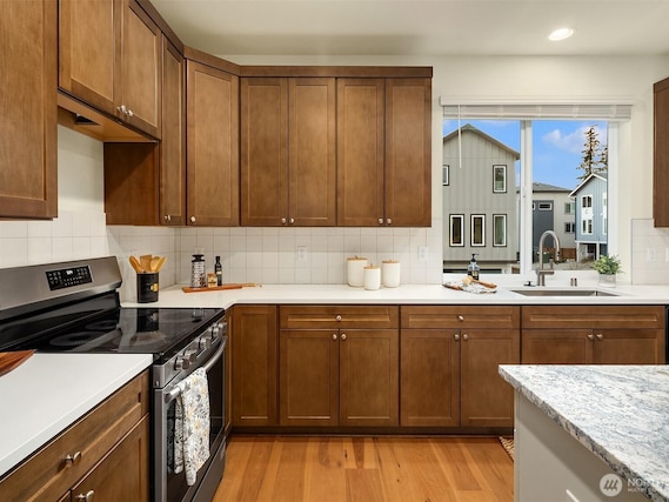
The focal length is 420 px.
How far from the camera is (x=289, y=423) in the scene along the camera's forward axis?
267 centimetres

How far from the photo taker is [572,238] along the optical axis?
3518mm

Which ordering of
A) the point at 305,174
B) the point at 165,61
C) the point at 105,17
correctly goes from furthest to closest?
the point at 305,174
the point at 165,61
the point at 105,17

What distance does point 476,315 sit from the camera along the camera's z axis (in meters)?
2.66

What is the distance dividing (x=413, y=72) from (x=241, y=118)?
4.02ft

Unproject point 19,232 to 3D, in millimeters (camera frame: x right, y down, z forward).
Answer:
(-1285, -77, 1704)

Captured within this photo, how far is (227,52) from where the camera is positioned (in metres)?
3.17

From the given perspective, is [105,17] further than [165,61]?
No

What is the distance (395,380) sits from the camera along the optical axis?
105 inches

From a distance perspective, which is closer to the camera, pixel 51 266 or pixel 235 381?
pixel 51 266

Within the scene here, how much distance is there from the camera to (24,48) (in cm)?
126

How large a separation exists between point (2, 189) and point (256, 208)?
1.80m

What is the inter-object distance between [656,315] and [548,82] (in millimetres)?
1841

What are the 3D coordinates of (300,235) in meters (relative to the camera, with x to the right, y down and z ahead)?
(-0.27, -0.12, 3.27)

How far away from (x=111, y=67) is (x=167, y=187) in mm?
760

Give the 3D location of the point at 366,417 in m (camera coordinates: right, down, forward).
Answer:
(0.20, 1.06, 2.67)

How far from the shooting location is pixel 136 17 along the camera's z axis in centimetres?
203

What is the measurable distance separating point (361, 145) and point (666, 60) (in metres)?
2.49

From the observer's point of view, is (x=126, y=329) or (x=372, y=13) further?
(x=372, y=13)

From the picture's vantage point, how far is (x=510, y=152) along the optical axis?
11.2 feet

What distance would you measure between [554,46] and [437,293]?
2.00 meters

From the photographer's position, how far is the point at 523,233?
3437mm

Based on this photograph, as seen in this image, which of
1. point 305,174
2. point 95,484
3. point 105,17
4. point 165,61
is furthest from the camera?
point 305,174
